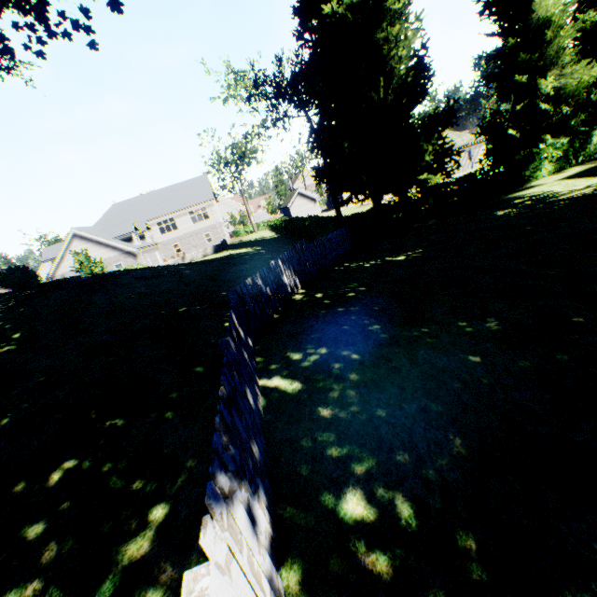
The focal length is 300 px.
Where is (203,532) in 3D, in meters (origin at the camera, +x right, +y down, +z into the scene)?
(-0.43, 1.05, 1.35)

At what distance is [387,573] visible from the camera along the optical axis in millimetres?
2273

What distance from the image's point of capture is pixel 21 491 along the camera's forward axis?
3.68 meters

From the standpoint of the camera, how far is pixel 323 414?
3842mm

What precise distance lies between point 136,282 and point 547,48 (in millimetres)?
27341

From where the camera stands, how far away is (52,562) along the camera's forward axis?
2.80m

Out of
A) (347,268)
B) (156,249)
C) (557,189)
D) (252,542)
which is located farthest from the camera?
(156,249)

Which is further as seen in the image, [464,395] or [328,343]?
[328,343]

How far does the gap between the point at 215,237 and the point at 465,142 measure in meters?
41.1

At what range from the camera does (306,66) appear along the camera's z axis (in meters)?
23.9

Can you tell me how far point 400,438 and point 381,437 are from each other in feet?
0.68

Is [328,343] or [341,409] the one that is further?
[328,343]

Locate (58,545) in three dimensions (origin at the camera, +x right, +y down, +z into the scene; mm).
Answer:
(-2365, 2430, 2939)

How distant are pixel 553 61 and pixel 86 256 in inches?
1551

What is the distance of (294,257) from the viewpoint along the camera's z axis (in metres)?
9.31

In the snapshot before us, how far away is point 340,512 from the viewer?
2686mm

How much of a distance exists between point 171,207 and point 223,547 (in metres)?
50.1

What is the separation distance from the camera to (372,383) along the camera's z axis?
4.23m

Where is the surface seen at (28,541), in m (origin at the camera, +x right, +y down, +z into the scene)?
(-2.74, 2.46, 3.03)

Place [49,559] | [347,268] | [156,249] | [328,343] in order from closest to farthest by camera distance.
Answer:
[49,559] → [328,343] → [347,268] → [156,249]

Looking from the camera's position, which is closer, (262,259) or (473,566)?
(473,566)

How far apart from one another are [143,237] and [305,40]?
30.9 metres

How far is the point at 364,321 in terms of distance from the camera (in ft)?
20.0
